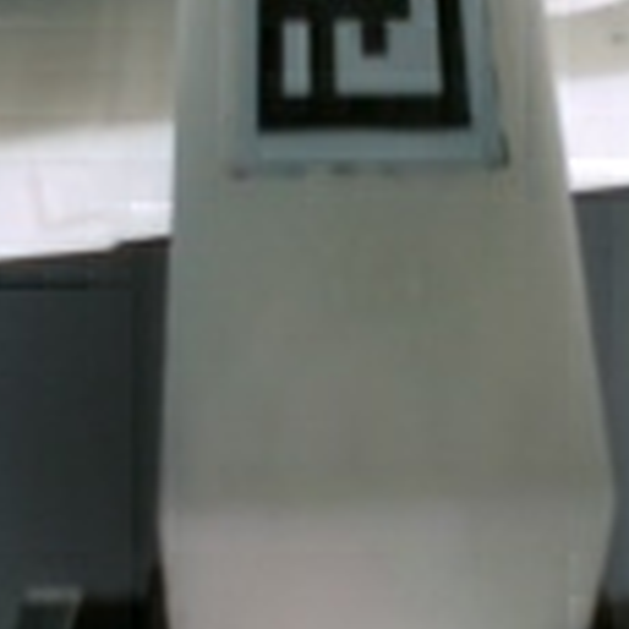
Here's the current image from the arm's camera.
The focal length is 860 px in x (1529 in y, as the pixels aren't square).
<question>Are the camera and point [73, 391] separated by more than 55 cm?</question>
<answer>No.</answer>
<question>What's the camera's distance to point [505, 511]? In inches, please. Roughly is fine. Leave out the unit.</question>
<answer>3</answer>
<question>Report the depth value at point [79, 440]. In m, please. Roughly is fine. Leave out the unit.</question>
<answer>0.28</answer>
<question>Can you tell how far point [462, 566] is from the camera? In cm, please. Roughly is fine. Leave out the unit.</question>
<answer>7</answer>
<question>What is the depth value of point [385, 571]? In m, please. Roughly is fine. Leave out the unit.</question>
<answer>0.07</answer>
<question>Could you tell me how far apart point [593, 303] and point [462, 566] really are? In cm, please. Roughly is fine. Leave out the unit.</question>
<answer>20</answer>
